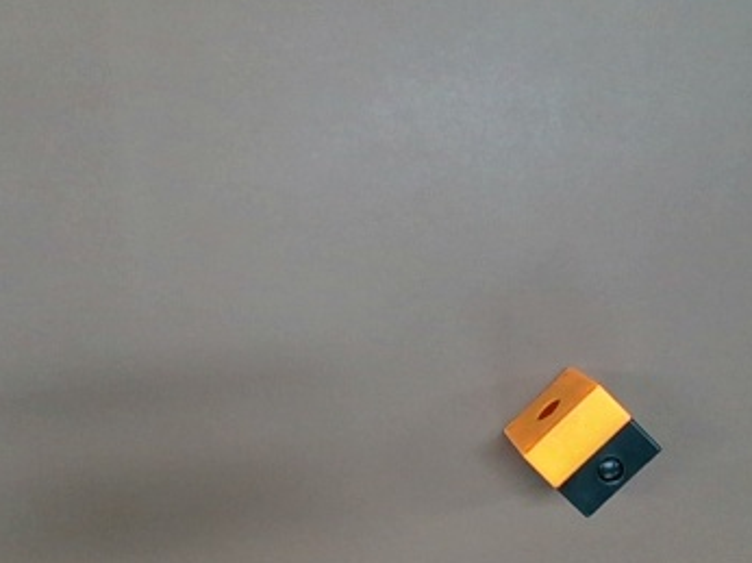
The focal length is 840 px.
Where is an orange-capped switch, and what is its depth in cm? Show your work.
Location: (577, 433)
Opposite edges: (537, 396), (625, 484)
Apparent span = sqrt((625 - 537)^2 + (484 - 396)^2) = 124 px
Physical span ≈ 8.8 cm
Distance = focal length * physical span / apparent span = 840 * 8.8 / 124 = 59.6 cm
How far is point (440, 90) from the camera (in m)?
0.615
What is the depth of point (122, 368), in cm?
65.1
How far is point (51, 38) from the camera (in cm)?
61.5
